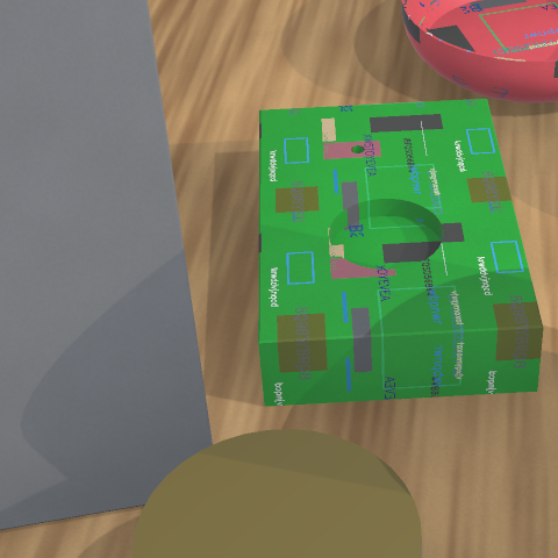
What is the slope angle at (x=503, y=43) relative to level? 0°
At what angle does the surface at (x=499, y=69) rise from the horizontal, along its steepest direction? 86°
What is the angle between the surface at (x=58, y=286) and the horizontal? 70°
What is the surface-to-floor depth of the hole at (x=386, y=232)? 0.6 centimetres
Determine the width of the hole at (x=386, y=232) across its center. 3.2 centimetres
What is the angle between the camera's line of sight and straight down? 50°
